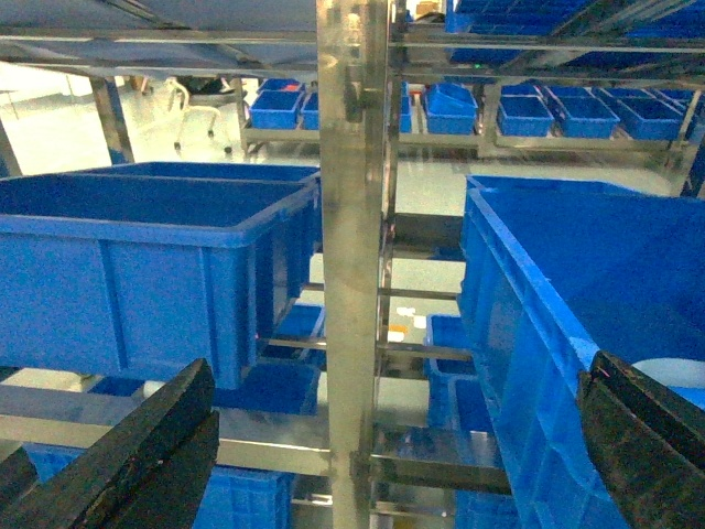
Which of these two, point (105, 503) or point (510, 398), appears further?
point (510, 398)

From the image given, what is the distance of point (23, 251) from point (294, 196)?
0.999 feet

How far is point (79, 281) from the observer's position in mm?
435

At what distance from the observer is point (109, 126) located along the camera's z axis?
101.7cm

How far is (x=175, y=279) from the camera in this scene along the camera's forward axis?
1.379 feet

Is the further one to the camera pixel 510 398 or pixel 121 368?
pixel 121 368

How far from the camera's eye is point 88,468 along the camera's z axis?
0.070 m

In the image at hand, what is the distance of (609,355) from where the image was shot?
9.6cm

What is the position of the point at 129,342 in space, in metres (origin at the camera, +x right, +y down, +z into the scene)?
(-0.239, 0.069, 0.454)

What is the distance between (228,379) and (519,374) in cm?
28.1

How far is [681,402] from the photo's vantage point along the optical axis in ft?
0.262

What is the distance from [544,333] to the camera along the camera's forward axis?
298 mm

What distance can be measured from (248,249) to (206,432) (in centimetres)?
35.0

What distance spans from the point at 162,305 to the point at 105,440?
0.389 meters

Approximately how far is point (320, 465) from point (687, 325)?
1.748ft

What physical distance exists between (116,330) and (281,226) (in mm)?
210

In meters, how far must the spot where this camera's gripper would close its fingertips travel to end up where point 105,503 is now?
0.059

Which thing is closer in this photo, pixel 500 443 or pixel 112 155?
pixel 500 443

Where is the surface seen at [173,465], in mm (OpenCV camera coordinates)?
(-36, 36, 83)

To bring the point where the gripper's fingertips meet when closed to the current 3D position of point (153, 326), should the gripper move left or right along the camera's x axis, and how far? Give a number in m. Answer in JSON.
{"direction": "left", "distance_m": 0.217}

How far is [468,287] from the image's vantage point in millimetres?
578

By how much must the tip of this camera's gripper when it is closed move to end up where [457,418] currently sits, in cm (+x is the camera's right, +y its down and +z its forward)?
(15.8, 23.1, 68.4)

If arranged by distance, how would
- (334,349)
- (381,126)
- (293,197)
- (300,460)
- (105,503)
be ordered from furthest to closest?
1. (293,197)
2. (300,460)
3. (334,349)
4. (381,126)
5. (105,503)

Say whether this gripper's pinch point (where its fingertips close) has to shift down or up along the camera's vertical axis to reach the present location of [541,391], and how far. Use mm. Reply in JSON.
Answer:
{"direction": "down", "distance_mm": 56}

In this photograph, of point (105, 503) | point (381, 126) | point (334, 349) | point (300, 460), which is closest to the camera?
point (105, 503)

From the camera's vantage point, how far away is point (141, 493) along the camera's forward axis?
76 millimetres

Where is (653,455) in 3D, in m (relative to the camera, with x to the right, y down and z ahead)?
(0.049, 0.031, 0.075)
